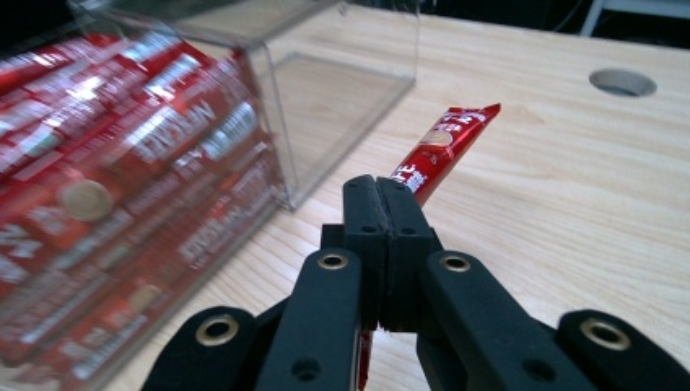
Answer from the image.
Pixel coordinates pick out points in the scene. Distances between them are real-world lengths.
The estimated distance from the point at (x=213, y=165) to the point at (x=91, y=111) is 0.05 m.
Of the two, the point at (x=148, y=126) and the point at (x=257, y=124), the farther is the point at (x=257, y=124).
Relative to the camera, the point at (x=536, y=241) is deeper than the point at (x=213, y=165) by 0.03 m.
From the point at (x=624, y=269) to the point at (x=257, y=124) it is 0.21 m.
